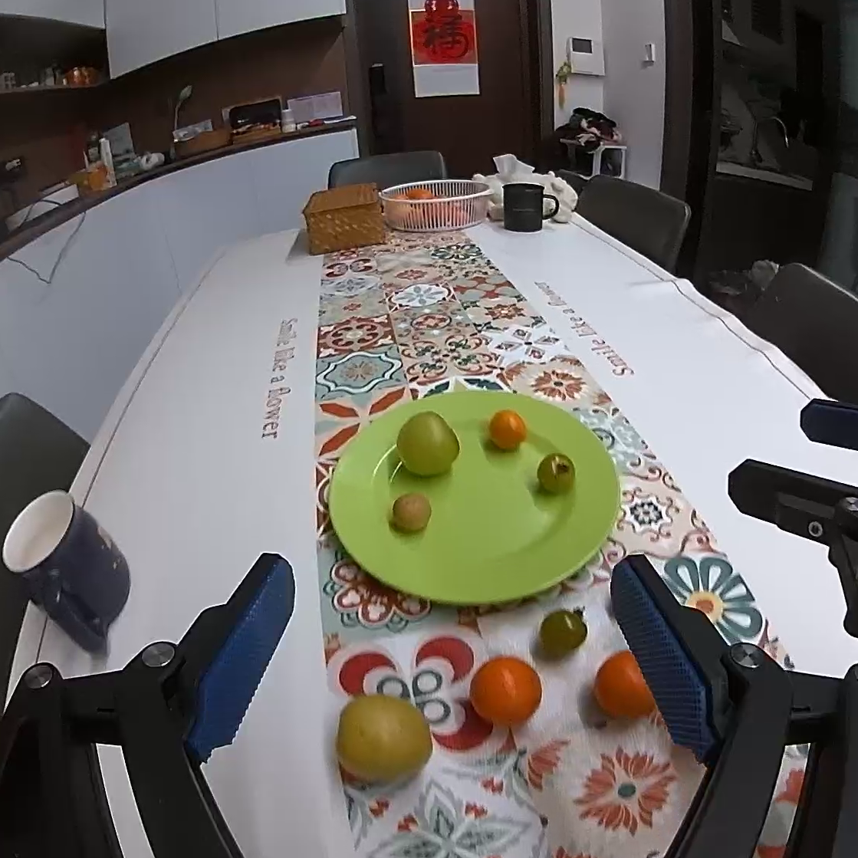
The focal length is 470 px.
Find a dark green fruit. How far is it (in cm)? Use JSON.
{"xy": [557, 471], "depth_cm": 34.7}
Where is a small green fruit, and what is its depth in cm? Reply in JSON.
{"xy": [563, 632], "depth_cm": 24.9}
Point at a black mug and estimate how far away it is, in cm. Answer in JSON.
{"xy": [526, 206], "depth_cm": 88.1}
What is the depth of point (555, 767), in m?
0.205
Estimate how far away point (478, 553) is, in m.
0.316
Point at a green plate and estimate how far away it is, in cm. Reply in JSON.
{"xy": [504, 557], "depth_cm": 31.0}
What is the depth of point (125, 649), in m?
0.257
